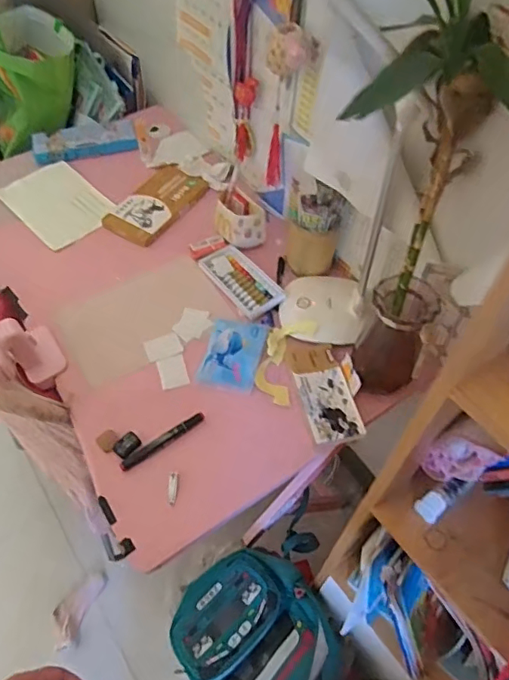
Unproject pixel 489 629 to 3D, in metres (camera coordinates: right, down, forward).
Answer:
(0.250, 0.308, 0.560)

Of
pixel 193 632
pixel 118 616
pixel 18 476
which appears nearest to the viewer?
pixel 193 632

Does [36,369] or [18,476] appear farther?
[18,476]

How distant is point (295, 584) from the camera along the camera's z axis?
1011 mm

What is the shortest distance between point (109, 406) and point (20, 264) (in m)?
0.385

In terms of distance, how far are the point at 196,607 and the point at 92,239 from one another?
0.773 metres

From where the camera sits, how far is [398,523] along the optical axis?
0.628 m

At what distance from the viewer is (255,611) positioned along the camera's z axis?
0.998 meters

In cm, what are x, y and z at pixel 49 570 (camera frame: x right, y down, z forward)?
(-56.7, 63.6, 142.0)

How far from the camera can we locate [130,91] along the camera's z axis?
1.369 m

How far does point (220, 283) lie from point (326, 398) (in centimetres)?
30.5

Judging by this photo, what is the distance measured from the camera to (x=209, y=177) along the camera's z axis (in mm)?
1186

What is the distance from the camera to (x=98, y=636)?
4.251ft

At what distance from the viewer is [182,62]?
1.181 m

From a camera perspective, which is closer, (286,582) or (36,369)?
(36,369)

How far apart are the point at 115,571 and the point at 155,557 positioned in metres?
0.747

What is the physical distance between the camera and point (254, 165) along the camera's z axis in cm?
111.5

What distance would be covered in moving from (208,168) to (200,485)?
2.432 ft

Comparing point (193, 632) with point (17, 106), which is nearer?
point (193, 632)

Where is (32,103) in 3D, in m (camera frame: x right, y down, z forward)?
(-0.518, -0.552, 1.216)

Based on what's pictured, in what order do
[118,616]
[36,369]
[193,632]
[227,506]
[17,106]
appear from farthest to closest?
[118,616], [17,106], [193,632], [36,369], [227,506]

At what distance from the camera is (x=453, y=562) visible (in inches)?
23.31

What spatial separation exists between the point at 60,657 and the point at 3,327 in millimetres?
909
